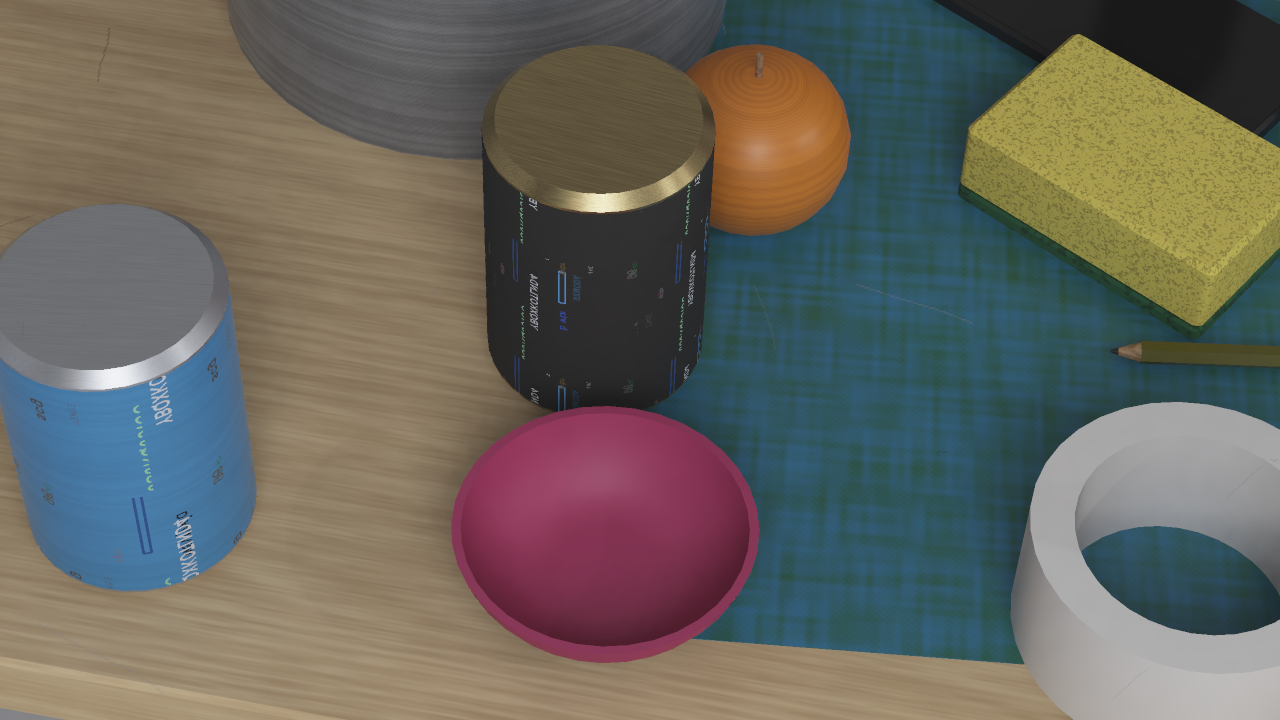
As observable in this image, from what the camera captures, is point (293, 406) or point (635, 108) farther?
point (293, 406)

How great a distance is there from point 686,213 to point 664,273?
0.024 metres

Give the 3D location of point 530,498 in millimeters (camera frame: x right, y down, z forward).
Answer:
(-36, 45, 901)

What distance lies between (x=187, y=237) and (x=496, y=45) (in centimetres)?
17.3

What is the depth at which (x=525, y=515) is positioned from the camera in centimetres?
89.9

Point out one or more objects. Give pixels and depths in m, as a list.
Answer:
- bowl (605, 533): 0.901 m
- sponge (1129, 184): 0.962 m

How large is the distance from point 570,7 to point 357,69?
83 millimetres

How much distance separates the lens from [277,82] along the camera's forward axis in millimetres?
1026

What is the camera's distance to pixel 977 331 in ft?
3.168

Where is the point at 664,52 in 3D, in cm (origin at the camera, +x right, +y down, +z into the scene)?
(0.9, -11.2, 101.3)

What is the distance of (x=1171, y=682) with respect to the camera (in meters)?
0.826

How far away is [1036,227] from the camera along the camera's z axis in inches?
38.79

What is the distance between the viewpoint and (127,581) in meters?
0.877

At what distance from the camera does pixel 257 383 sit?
0.943m

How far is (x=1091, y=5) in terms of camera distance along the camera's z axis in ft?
3.483

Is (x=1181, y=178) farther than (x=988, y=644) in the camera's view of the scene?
Yes

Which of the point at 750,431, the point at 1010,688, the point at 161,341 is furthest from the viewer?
the point at 750,431

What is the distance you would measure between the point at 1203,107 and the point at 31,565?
1.434ft
